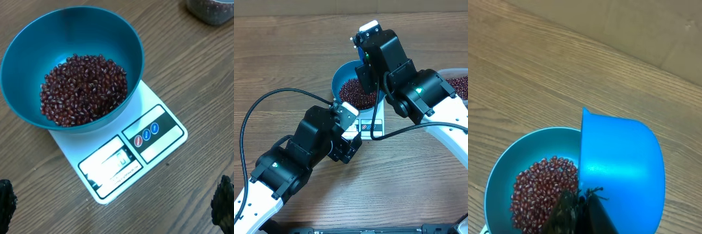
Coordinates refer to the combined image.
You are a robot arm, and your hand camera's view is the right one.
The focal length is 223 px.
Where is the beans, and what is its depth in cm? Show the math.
Position in the image: (538, 195)
Edge pixels: (513, 222), (567, 159)
Apparent span = sqrt((567 - 513)**2 + (222 - 159)**2) = 83 px
Real span ~ 11.0 cm
Distance = focal length * real span / apparent span = 223 * 11.0 / 83 = 29.6 cm
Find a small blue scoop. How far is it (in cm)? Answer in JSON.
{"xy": [622, 168], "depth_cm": 10.3}
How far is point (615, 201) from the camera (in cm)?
9.9
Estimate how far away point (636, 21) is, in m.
0.418
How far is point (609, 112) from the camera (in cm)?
42.5
